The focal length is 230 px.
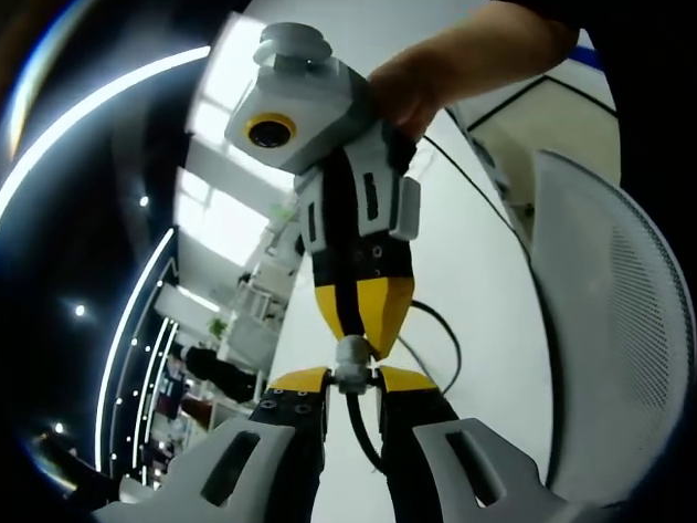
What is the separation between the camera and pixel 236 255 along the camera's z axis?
149.46 inches

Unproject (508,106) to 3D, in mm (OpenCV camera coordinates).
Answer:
(1540, -1502, 1482)

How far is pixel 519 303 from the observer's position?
1.046ft

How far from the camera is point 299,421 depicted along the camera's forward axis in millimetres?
62

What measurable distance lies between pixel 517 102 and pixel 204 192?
12.949 ft

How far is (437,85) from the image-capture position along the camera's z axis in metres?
0.133

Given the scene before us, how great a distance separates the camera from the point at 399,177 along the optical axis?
4.18 inches

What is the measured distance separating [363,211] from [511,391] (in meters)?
0.361

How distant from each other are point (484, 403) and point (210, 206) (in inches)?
144.70

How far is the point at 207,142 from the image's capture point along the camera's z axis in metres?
2.166

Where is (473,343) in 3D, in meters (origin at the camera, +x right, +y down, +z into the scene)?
(0.226, 0.148, 0.362)

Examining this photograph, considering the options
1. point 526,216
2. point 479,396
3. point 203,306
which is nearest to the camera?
point 479,396

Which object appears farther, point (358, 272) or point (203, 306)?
point (203, 306)

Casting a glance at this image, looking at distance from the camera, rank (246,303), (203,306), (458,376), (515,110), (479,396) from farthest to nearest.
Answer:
(203,306)
(246,303)
(515,110)
(458,376)
(479,396)

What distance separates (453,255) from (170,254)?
17.178 ft

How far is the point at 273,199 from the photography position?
9.206 feet

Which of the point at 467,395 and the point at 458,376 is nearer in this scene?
the point at 467,395

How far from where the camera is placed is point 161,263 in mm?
3626

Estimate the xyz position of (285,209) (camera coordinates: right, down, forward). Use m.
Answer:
(-0.797, -0.657, 2.835)

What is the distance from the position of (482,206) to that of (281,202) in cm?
269.6

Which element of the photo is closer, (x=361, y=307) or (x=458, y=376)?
(x=361, y=307)

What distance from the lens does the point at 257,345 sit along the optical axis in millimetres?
1490

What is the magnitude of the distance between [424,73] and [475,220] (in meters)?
0.441
